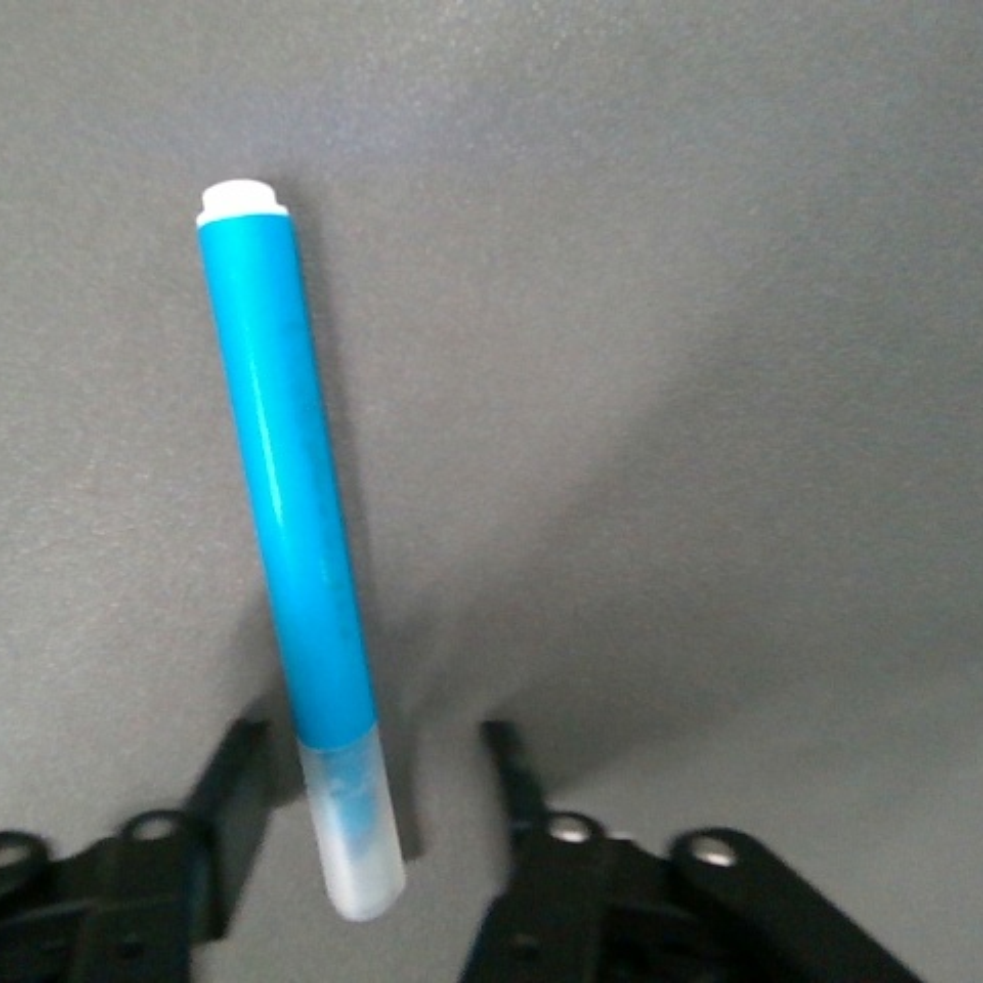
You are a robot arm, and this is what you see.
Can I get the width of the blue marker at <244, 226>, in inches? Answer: It's about 0.6 inches across.
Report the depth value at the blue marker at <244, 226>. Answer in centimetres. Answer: The camera is 12.5 centimetres from the blue marker at <244, 226>.
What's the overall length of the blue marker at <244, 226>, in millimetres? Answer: Estimated 134 millimetres.
